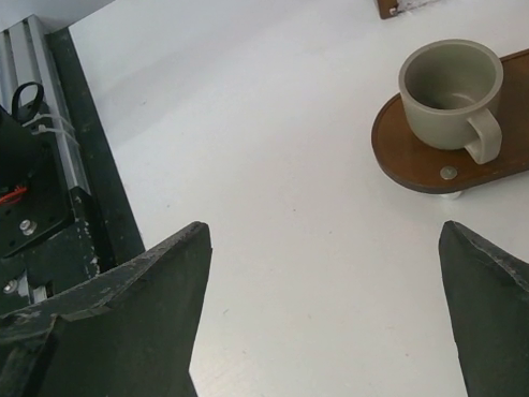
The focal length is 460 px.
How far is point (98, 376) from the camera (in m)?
0.07
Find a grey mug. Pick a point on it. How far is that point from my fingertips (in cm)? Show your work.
Where the fingertips would meet: pixel (326, 230), depth ≈ 14.9 cm
Grey mug: pixel (452, 73), depth ≈ 33.0 cm
Ahead = object depth - fingertip depth = 33.0 - 14.9 = 18.1 cm
Right of the fingertips ≈ 8.8 cm
Down from the fingertips ≈ -9.2 cm
Straight-line distance = sqrt(ahead^2 + right^2 + down^2) = sqrt(18.1^2 + 8.8^2 + (-9.2)^2) = 22.1 cm
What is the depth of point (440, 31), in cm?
43.8
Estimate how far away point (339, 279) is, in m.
0.33
